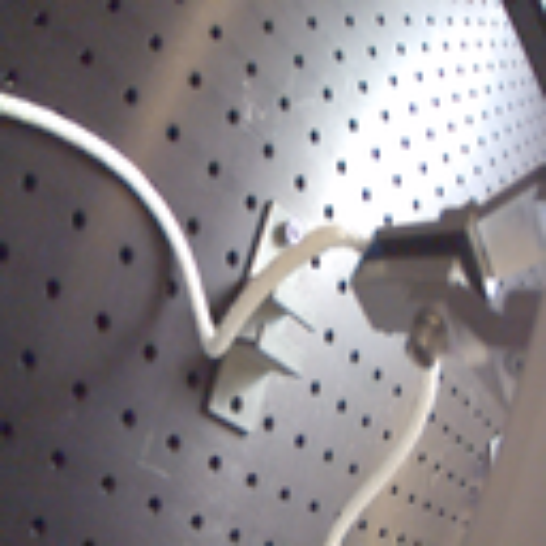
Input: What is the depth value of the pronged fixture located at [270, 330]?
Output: Approximately 20.3 cm
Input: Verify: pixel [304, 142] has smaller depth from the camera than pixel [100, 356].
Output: No
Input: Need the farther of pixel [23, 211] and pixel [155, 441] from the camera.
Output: Pixel [155, 441]
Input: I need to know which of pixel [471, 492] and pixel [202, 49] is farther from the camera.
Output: Pixel [471, 492]
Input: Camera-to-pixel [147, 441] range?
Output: Approximately 19.6 cm
